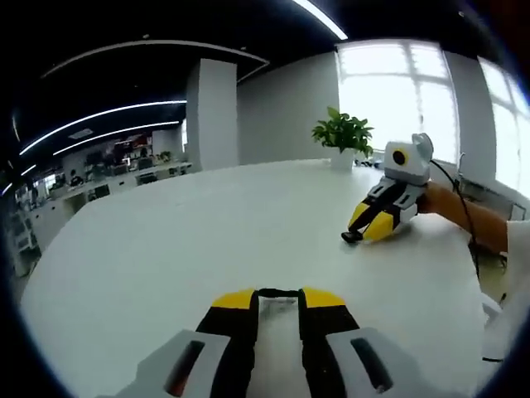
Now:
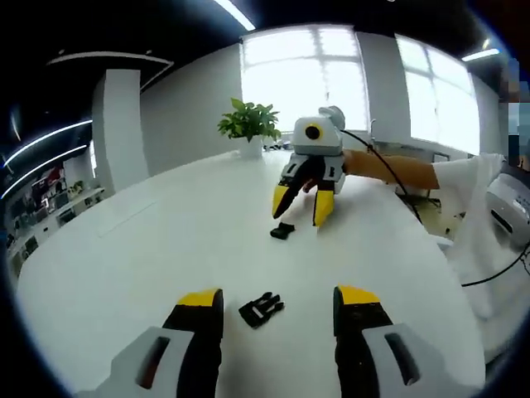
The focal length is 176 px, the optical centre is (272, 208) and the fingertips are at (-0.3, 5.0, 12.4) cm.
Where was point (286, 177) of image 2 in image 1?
[371, 197]
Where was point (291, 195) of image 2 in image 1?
[370, 214]
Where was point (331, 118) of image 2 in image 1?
[419, 145]
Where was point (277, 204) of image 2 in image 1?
[355, 219]
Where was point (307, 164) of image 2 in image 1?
[392, 188]
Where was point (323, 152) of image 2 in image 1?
[407, 179]
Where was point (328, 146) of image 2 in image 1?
[412, 174]
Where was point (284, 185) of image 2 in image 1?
[366, 203]
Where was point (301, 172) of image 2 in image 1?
[385, 194]
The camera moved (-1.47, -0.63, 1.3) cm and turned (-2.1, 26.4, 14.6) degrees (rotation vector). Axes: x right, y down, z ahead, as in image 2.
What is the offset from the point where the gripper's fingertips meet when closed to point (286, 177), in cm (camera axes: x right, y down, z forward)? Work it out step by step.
Same point in image 1: (371, 197)
Lens distortion: too large to triangulate
Depth ~ 25.0 cm
Right of the camera = (x - centre x) * depth / focal length = (286 - 272) * 25.0 / 176 = 2.0 cm
Down from the camera = (y - centre y) * depth / focal length = (177 - 208) * 25.0 / 176 = -4.4 cm
Offset = (right, down, depth) - fingertips = (2.0, -4.4, 25.0) - (-0.3, 5.0, 12.4) = (2.3, -9.4, 12.6) cm
Is that point where the fingertips would close? no
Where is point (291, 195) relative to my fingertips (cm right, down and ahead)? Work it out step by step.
Same point in image 1: (370, 214)
Lens distortion: too large to triangulate
Depth ~ 24.5 cm
Right of the camera = (x - centre x) * depth / focal length = (291 - 272) * 24.5 / 176 = 2.6 cm
Down from the camera = (y - centre y) * depth / focal length = (195 - 208) * 24.5 / 176 = -1.8 cm
Offset = (right, down, depth) - fingertips = (2.6, -1.8, 24.5) - (-0.3, 5.0, 12.4) = (2.9, -6.8, 12.1) cm
Is that point where the fingertips would close? no
